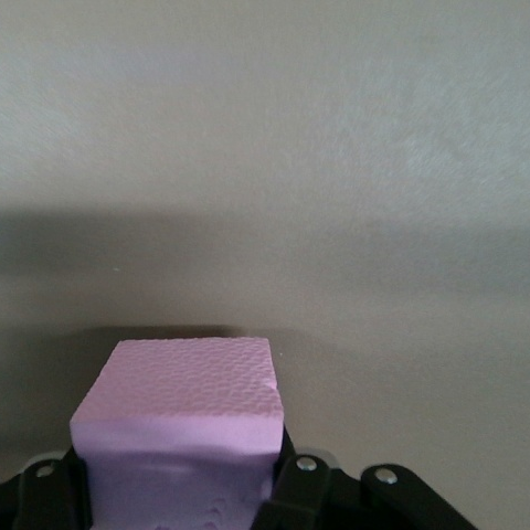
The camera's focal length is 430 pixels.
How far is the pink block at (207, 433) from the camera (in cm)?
11.5
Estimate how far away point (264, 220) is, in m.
0.192
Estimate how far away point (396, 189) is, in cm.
18.6
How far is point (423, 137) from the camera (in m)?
0.182
